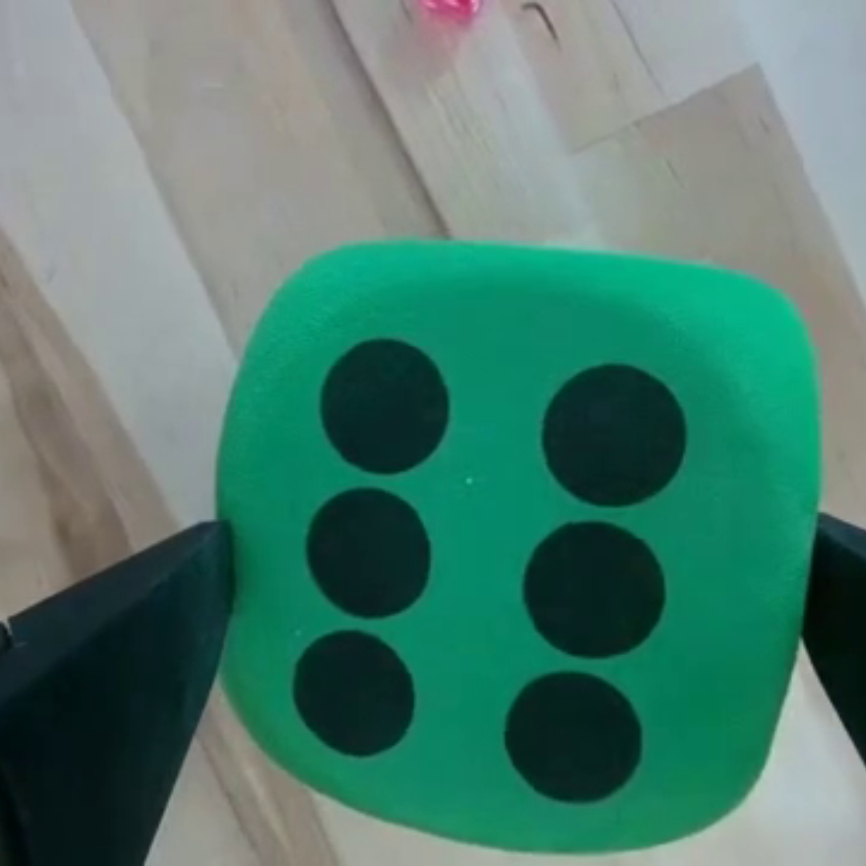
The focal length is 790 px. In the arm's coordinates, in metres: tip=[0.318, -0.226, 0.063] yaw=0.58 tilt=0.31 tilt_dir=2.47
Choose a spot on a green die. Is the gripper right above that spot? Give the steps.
Green die: pixel (518, 477)
Where the gripper would land: (527, 564)
Error right in the image ≈ -0.001 m
Error up in the image ≈ 0.014 m
Image right, in the arm's axes = (cos(yaw), sin(yaw)) = (cos(0.58), sin(0.58)) = (0.836, 0.548)
Image up, in the arm's axes = (-sin(yaw), cos(yaw)) = (-0.548, 0.836)
Move = error right * image right + error up * image up = -0.001 * (0.836, 0.548) + 0.014 * (-0.548, 0.836) = (-0.009, 0.011) m
New position = tip + move = (0.318, -0.226) + (-0.009, 0.011) = (0.309, -0.215) m
Length of the move = sqrt((-0.009)^2 + 0.011^2) = 0.014 m
Lined up (within 0.02 m)? 0.014 < 0.02, so yes
